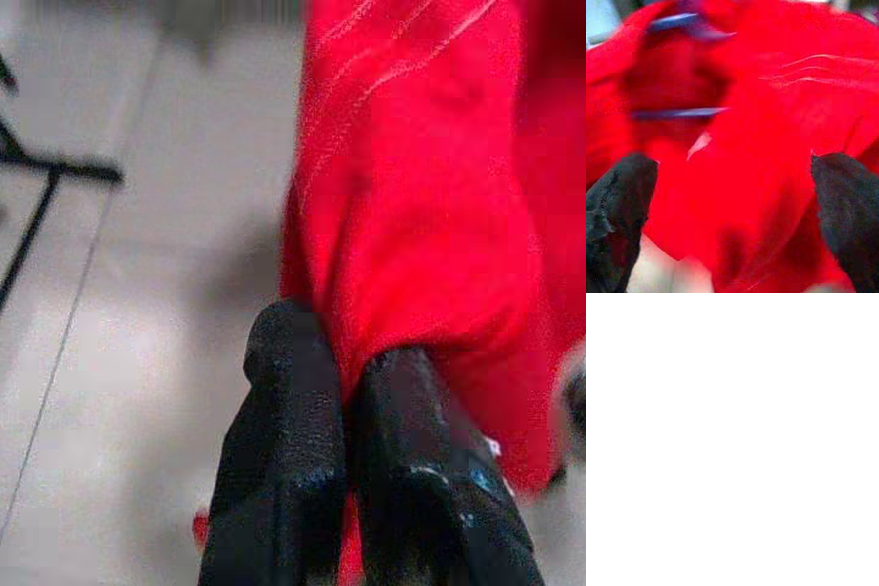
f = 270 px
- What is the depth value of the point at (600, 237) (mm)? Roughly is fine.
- 60 millimeters.
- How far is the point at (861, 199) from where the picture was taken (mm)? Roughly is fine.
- 72 millimeters.
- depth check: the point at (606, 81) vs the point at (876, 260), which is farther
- The point at (606, 81).
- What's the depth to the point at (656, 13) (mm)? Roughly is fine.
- 183 millimeters.
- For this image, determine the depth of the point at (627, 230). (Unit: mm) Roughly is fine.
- 69 millimeters.
